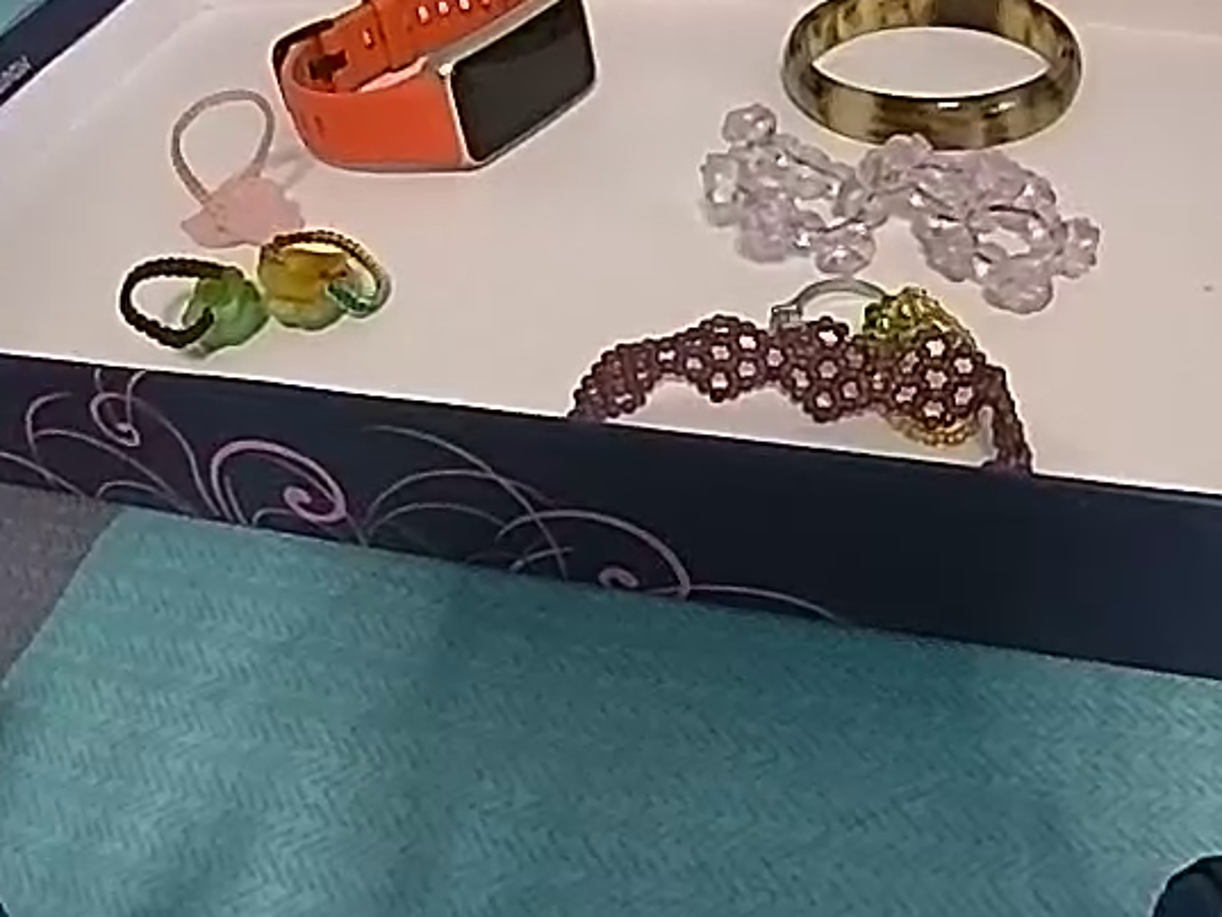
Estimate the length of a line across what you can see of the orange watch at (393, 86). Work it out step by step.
True size: about 6.4 cm
Edge pixels: (285, 114), (587, 38)
Apparent size = sqrt((587 - 285)^2 + (114 - 38)^2) = 311 px
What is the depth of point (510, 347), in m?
0.231
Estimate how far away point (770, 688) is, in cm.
17.4
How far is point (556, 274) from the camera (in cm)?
24.3
